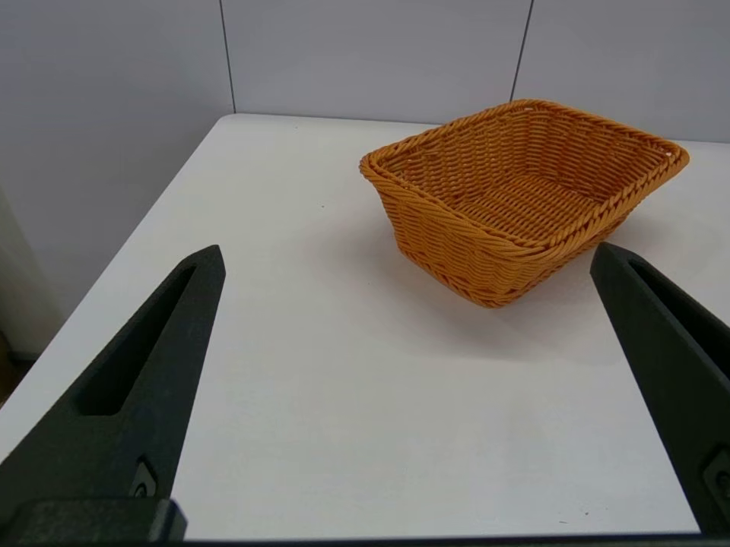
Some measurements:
Next: the spot at (x=642, y=166) or the spot at (x=45, y=470), which is closer to the camera? Answer in a sentence.
Between the spot at (x=642, y=166) and the spot at (x=45, y=470), the one more in the foreground is the spot at (x=45, y=470).
From the camera's point of view, is the spot at (x=522, y=410) more than 10 centimeters away? Reply YES or NO.
YES
Farther one, the spot at (x=441, y=107) or the spot at (x=99, y=320)? Answer in a sentence.
Of the two, the spot at (x=441, y=107) and the spot at (x=99, y=320), the farther is the spot at (x=441, y=107).
